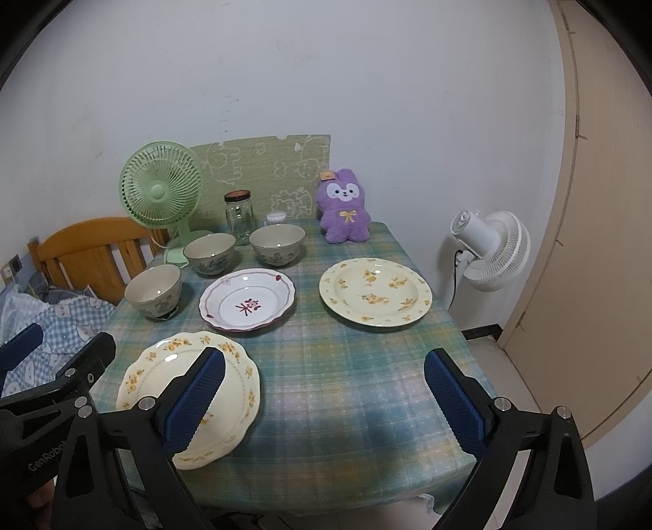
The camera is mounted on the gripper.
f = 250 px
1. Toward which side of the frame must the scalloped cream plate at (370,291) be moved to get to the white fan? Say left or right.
right
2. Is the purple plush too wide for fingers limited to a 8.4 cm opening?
yes
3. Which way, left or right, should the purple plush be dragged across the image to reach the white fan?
right
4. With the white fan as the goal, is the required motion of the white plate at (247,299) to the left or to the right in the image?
right
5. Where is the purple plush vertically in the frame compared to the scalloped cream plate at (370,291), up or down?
up
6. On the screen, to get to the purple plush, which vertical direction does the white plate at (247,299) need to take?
up
